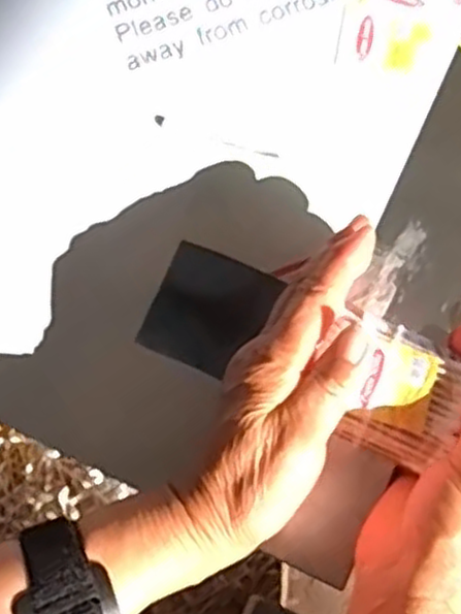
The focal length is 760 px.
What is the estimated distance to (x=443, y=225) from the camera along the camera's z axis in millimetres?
395

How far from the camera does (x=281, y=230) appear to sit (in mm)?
403

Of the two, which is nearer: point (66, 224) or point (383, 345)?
point (383, 345)

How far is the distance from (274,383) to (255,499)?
0.046 m

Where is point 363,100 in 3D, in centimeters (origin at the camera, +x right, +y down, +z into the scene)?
(7.3, -11.4, 41.3)

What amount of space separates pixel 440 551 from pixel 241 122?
0.786 ft

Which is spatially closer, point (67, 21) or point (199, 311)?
point (199, 311)

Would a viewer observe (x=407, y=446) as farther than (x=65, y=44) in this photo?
No

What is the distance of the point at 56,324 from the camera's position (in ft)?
1.330

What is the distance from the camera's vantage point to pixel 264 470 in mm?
302

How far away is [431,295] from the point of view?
388 mm

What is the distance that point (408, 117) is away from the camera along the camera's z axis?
0.409 metres

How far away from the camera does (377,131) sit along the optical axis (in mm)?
408

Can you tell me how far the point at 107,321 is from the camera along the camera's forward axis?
40.4 cm

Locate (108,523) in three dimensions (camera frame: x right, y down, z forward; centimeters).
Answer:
(-4.8, 8.5, 31.1)

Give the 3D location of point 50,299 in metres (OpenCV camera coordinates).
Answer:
(-0.094, -0.004, 0.408)

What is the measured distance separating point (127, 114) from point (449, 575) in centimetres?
28.4

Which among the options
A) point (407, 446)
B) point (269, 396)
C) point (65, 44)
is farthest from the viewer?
point (65, 44)

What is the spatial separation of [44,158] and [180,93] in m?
0.083

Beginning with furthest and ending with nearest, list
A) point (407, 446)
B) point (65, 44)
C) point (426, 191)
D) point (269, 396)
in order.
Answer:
point (65, 44) > point (426, 191) > point (407, 446) > point (269, 396)

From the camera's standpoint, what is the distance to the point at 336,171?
0.406 meters

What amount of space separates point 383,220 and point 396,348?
7.0cm

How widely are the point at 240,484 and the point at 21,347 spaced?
15.6cm
